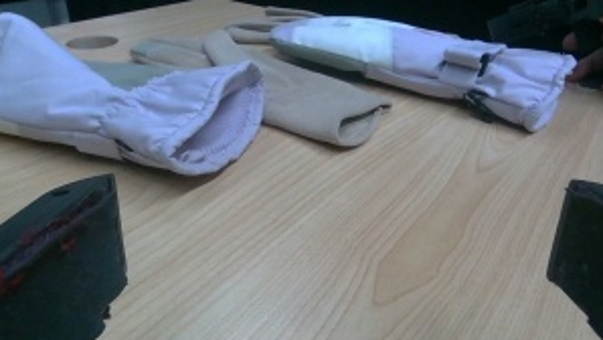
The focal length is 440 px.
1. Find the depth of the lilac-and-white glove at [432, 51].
33.6 centimetres
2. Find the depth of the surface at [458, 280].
18.2 centimetres
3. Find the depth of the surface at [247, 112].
27.4 centimetres
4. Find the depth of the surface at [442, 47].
33.7 centimetres
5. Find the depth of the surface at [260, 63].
37.7 centimetres
